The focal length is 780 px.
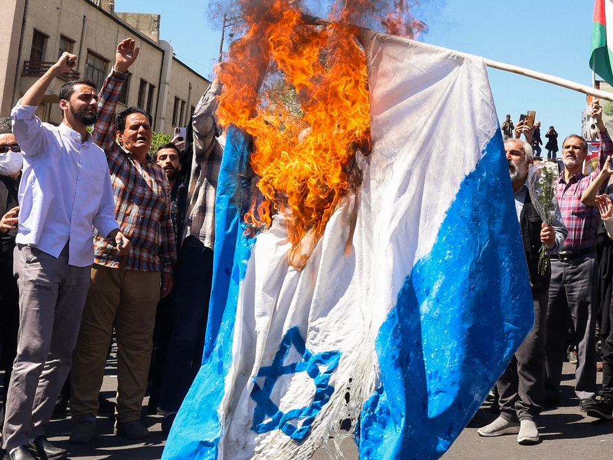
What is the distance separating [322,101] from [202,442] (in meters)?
1.81

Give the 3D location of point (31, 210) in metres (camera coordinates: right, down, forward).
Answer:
(-1.73, -0.12, 4.99)

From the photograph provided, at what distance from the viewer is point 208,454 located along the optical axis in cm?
388

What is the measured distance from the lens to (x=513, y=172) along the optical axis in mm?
6281

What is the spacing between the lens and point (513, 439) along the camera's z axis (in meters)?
5.95

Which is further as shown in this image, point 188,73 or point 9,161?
point 188,73

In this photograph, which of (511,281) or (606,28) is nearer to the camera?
(511,281)

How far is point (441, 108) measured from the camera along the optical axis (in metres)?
3.94

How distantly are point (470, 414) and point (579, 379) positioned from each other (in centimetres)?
365

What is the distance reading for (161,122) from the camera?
3964 centimetres

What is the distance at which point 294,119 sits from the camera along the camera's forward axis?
4.04 m

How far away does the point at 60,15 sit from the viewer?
30501 mm

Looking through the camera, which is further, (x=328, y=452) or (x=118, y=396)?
(x=118, y=396)

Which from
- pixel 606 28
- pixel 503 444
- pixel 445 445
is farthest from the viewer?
pixel 606 28

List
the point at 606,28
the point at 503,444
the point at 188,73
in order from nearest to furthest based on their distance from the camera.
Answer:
the point at 503,444
the point at 606,28
the point at 188,73

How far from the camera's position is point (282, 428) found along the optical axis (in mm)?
3896

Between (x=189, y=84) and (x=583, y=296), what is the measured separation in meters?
37.1

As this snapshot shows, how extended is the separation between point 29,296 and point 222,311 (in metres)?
1.41

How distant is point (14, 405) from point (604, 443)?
416 cm

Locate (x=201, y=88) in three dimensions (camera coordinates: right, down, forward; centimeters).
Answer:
(-595, -808, 4482)

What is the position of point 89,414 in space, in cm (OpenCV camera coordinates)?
(-158, 134, 576)

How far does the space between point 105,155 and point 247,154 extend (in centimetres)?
187

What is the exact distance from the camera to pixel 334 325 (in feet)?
12.9
